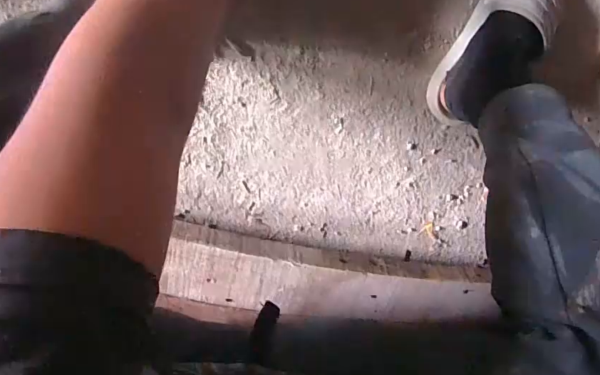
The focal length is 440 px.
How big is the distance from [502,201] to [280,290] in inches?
13.36

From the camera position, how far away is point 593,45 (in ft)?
1.81

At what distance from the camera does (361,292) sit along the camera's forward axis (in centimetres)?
59.9

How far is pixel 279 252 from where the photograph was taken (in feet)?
1.90

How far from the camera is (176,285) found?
22.55 inches

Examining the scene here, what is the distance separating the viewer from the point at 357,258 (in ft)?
2.03

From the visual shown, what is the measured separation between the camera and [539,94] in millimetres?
374

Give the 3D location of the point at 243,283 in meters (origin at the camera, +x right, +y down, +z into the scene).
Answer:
(-0.074, 0.131, 0.576)

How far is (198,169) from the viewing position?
22.55 inches

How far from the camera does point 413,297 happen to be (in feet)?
2.01

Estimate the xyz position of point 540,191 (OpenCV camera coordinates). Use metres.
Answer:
(0.181, 0.011, 0.296)

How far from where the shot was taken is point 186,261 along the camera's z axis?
0.55 m

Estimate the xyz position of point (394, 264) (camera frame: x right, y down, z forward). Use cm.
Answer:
(13.6, 11.6, 62.4)
